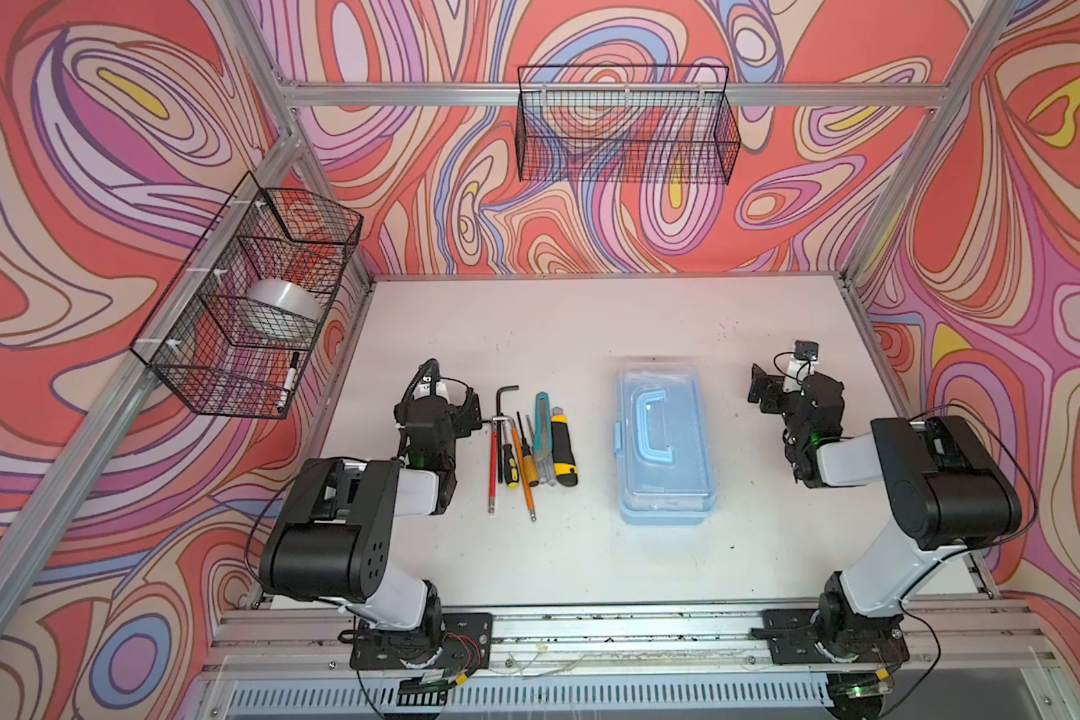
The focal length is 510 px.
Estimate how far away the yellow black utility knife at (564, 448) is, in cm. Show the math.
Edge pixels: (564, 409), (564, 487)
Physical size ≈ 14.9 cm
Size in the image = 487 - 409 = 78 px
Distance from the camera = focal length × physical size / size in the image = 510 × 14.9 / 78 = 97.4 cm
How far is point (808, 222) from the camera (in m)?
1.18
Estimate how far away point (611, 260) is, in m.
1.26
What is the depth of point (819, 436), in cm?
77.3
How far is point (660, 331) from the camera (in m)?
1.14
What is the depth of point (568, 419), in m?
0.99
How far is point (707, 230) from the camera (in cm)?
119.3
